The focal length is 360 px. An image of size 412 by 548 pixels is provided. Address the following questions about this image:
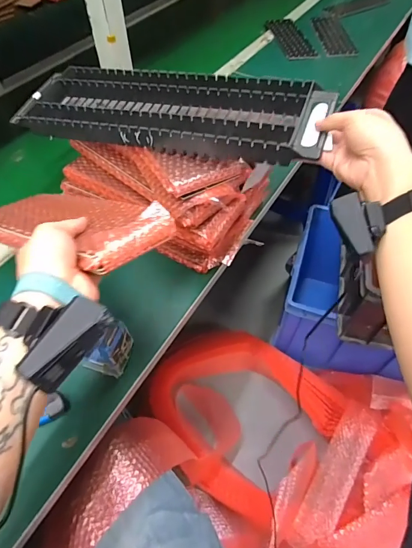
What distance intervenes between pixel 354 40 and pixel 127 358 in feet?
3.845

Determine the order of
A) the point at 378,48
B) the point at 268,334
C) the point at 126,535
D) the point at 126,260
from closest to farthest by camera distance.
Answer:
1. the point at 126,260
2. the point at 126,535
3. the point at 378,48
4. the point at 268,334

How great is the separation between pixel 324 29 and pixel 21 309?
127.7cm

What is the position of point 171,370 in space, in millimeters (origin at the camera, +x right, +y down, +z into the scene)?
(-108, 303, 1136)

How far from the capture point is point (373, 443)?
0.969m

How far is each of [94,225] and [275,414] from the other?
893 millimetres

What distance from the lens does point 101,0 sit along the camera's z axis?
1.807 ft

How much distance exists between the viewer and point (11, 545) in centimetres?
37.5

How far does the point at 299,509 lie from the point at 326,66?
1.168 metres

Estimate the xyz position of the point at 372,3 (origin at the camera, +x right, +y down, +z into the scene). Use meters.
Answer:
(0.555, -0.901, 1.205)

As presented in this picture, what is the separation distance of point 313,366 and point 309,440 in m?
0.219

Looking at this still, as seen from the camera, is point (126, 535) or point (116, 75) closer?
point (126, 535)

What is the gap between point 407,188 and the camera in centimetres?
36.0

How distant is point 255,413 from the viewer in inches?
43.42

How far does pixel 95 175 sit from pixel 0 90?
1.774ft

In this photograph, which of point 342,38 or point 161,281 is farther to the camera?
point 342,38

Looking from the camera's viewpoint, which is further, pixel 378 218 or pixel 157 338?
pixel 157 338

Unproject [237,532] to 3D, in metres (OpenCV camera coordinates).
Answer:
(0.082, 0.674, 0.940)

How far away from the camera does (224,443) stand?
115.1cm

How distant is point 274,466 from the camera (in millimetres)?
996

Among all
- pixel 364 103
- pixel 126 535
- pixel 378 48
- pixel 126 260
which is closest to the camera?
pixel 126 260

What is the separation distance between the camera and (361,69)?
0.968 meters

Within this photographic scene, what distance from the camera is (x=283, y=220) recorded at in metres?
1.575
